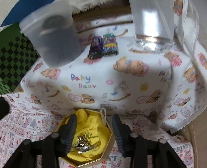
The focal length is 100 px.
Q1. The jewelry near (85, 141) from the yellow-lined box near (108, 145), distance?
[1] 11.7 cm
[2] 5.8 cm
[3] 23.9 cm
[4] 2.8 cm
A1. [2] 5.8 cm

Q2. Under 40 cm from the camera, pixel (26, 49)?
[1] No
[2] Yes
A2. [2] Yes

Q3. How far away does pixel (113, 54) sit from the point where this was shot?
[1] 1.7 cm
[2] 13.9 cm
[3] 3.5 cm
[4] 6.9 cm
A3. [2] 13.9 cm

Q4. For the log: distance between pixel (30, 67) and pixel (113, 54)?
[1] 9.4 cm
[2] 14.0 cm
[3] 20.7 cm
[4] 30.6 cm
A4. [3] 20.7 cm

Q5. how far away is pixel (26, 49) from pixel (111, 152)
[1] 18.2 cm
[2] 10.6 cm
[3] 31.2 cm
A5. [3] 31.2 cm

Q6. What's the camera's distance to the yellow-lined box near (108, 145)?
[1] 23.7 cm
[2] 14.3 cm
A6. [2] 14.3 cm

